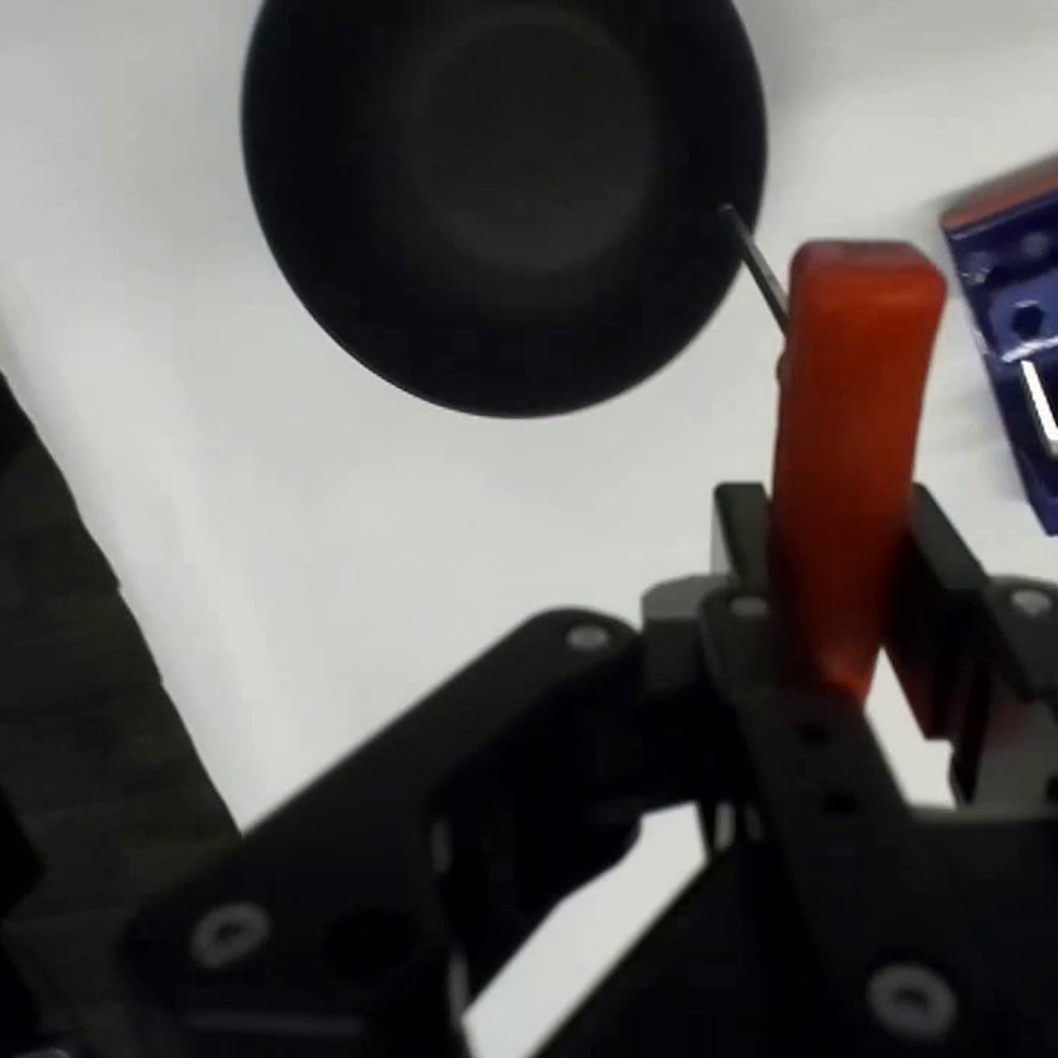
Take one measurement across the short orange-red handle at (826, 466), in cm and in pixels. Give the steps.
True size ≈ 1.9 cm
Endpoints: (773, 460), (913, 476)
Size in the image = √((913 − 773)² + (476 − 460)²) = 141 px
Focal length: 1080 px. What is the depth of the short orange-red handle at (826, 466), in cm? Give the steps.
Depth = focal length × true size / size in the image = 1080 × 1.9 / 141 = 14.6 cm
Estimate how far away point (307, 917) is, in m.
0.081
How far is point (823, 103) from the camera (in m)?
0.412
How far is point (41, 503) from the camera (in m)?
1.612
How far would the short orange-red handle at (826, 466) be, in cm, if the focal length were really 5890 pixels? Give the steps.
Depth = focal length × true size / size in the image = 5890 × 1.9 / 141 = 79.4 cm
